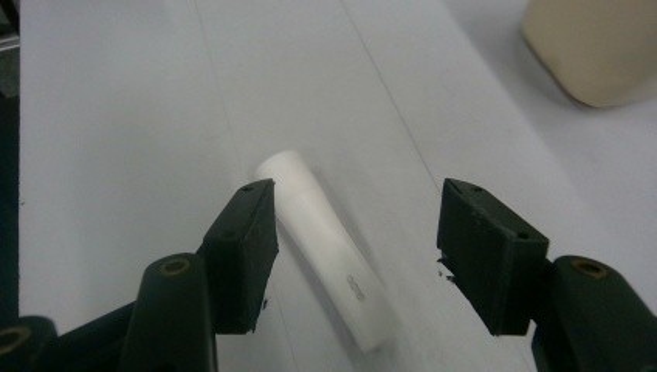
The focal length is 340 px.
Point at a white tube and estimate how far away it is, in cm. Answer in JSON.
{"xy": [326, 248], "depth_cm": 13.7}
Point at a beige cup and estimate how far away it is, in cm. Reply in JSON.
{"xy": [597, 47], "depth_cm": 16.3}
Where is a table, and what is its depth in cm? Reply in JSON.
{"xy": [116, 140], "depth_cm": 17.7}
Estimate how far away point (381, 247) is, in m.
0.159
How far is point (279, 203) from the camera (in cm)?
14.6
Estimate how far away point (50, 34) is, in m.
0.201
